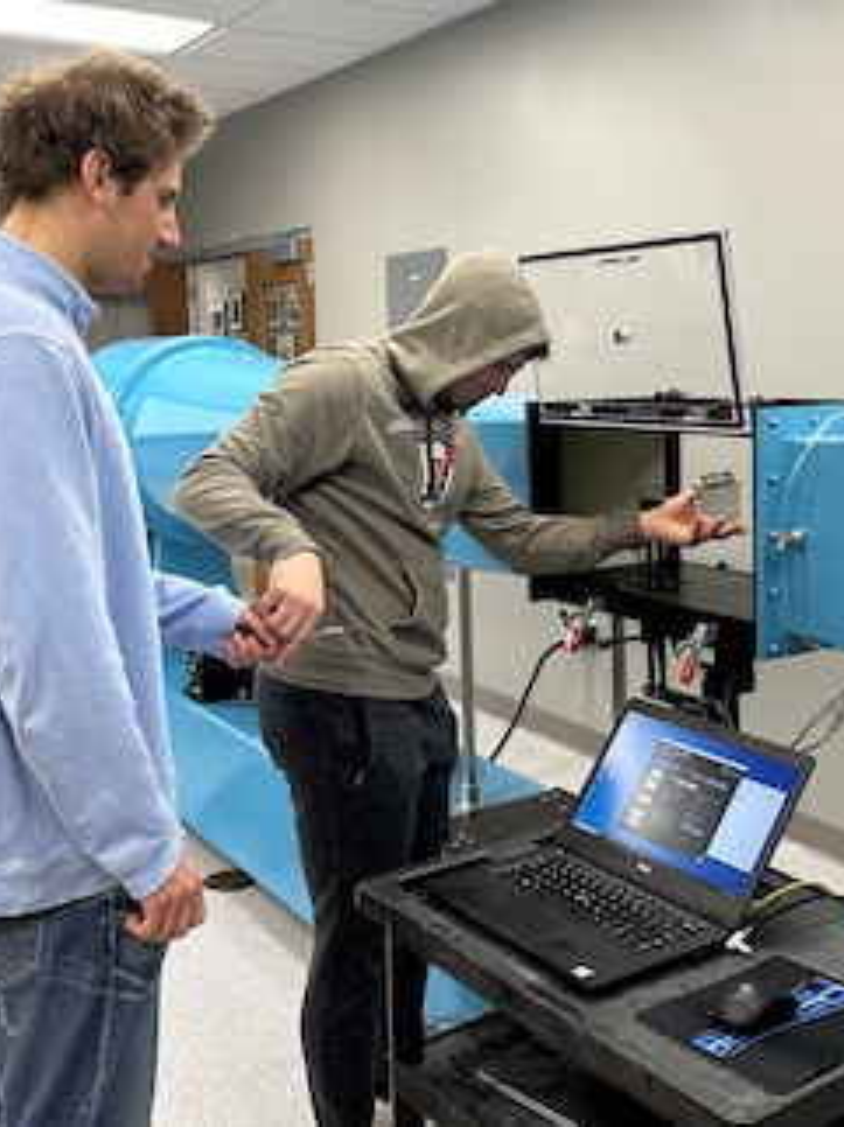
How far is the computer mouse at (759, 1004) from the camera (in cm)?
128.7
